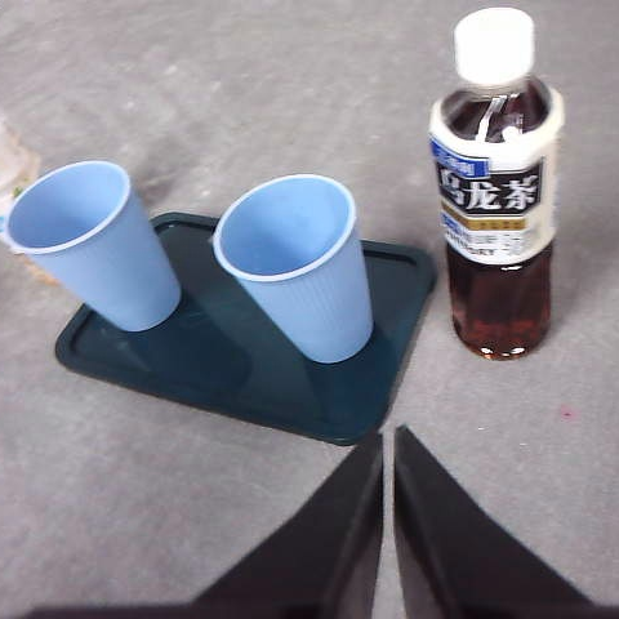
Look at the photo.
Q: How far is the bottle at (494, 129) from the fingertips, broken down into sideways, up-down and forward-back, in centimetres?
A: right: 4.7 cm, up: 5.3 cm, forward: 16.2 cm
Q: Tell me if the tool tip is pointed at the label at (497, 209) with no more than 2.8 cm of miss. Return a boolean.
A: false
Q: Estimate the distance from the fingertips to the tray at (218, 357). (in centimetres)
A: 31.0 cm
